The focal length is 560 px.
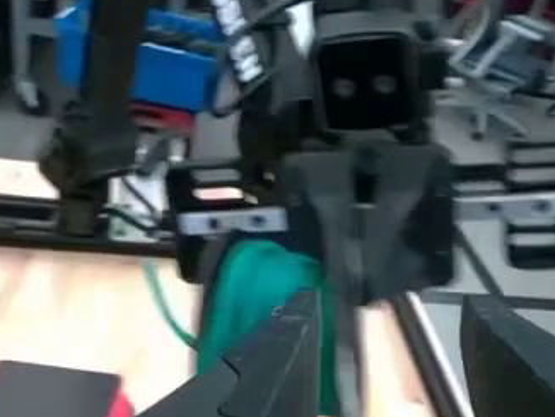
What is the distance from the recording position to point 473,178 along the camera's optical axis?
0.229 m

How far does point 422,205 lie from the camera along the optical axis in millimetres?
210

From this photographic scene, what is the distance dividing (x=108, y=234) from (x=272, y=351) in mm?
603

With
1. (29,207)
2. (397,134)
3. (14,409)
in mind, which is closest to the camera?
(397,134)

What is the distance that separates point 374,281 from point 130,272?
50.5cm

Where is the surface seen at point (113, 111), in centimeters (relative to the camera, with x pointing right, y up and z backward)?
(-15.6, 9.3, -55.7)

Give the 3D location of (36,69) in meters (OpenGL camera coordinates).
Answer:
(-1.015, 0.592, -2.491)

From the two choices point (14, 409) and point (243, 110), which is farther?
point (14, 409)

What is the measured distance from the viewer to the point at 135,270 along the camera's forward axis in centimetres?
63.8

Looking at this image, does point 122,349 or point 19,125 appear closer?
point 122,349

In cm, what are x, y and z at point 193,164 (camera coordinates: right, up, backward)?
(-3.6, 1.9, -24.9)

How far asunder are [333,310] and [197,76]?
194.4cm

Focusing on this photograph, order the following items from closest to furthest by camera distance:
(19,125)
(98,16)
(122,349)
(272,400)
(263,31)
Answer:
(272,400) → (263,31) → (98,16) → (122,349) → (19,125)

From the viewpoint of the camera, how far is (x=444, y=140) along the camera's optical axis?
3260 mm

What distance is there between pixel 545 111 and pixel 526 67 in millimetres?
613

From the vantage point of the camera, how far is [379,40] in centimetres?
23.1

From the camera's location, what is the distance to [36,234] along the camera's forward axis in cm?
63.1

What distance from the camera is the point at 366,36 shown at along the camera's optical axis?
9.14 inches

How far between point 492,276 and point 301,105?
6.685 feet

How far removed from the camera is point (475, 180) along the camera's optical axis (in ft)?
0.753

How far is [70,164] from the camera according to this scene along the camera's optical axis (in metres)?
0.579

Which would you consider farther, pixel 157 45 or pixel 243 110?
pixel 157 45

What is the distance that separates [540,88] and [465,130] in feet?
2.755
